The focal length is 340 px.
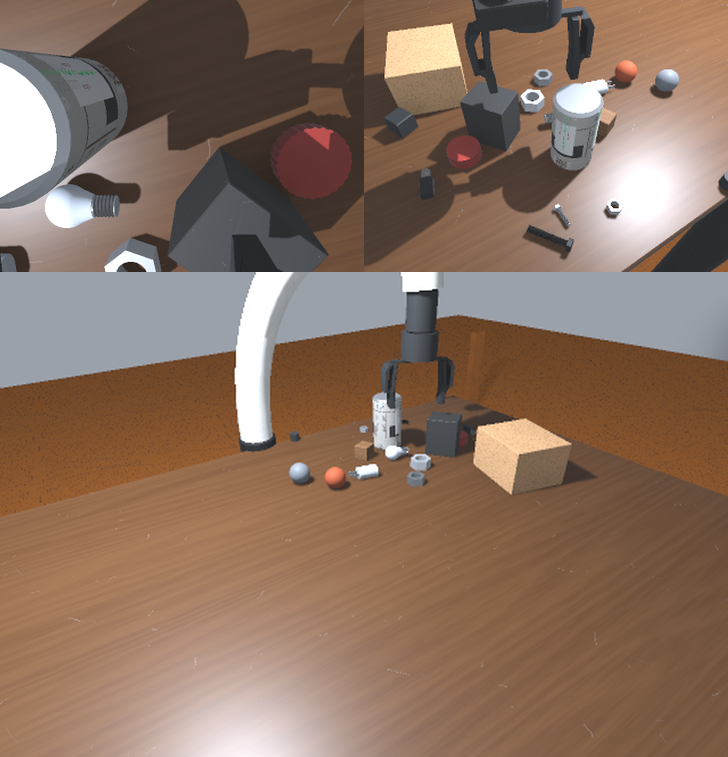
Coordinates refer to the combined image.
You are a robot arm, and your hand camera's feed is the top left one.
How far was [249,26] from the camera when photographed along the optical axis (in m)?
0.237

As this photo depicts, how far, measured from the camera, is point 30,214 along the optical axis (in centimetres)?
27.1

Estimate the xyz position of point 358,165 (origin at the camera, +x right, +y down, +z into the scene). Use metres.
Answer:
(0.132, 0.023, 0.252)

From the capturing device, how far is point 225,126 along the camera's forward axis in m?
0.251

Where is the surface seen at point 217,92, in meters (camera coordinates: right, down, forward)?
(0.025, -0.031, 0.246)

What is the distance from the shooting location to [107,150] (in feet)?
0.847

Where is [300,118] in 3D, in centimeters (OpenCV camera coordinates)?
(8.6, -1.2, 24.7)

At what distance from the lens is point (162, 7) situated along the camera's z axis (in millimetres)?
238

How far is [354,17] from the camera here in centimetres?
23.3

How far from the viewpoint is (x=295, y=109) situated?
0.808 feet

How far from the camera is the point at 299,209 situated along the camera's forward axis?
0.854ft

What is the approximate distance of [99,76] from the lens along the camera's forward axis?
202mm
